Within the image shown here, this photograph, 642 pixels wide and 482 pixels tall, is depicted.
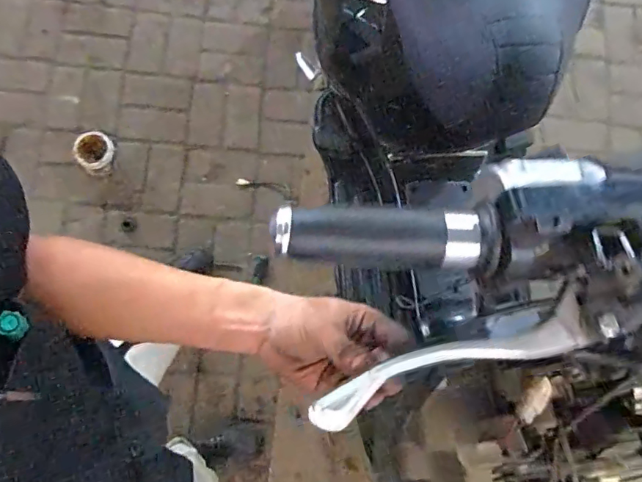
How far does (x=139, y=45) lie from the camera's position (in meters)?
1.42

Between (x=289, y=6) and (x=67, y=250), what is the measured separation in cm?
134.7

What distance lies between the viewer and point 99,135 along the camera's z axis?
1.26 meters

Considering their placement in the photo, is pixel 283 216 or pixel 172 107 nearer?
pixel 283 216

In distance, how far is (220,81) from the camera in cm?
141.8

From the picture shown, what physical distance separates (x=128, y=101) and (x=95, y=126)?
12.2 centimetres

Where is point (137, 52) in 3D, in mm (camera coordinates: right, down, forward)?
(-560, -573, 1411)

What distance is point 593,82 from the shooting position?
1523 mm

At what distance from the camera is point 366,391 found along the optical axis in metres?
0.26

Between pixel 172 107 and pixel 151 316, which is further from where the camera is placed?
pixel 172 107

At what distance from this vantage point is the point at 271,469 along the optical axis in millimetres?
1205

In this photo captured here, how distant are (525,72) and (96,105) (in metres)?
1.18

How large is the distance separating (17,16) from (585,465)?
1.73 meters

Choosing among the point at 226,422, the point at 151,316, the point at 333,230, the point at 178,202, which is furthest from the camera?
the point at 178,202

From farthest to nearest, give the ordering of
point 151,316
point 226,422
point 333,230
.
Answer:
point 226,422
point 151,316
point 333,230

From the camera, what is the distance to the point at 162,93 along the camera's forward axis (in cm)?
138.5

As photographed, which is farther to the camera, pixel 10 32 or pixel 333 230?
pixel 10 32

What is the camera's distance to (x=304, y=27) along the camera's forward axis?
4.663 ft

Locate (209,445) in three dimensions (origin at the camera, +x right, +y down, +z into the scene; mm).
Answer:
(-270, 493, 1132)

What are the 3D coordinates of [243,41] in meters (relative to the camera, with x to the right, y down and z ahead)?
(-0.238, -0.612, 1.449)

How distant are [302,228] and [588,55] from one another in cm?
160.3

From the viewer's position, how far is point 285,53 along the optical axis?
1.45 m

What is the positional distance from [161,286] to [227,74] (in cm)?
120.1
